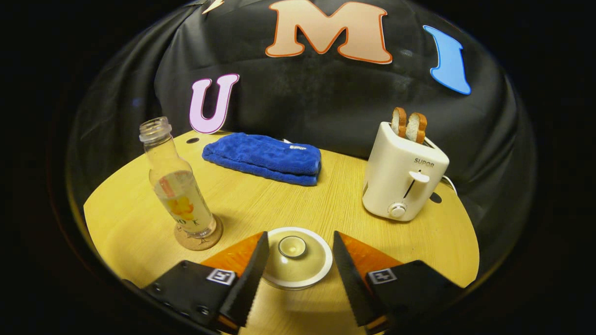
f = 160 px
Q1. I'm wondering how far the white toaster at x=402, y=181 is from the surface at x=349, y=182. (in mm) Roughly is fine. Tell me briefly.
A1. Best guess: 171 millimeters.

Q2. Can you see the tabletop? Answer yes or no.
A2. Yes

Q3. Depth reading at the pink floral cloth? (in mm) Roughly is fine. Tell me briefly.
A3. I don't see the pink floral cloth anywhere in the frame.

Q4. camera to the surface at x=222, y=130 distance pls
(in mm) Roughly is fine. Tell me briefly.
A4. Its depth is about 642 millimeters.

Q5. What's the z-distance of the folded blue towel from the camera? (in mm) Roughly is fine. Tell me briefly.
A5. The folded blue towel sits about 383 millimeters away.

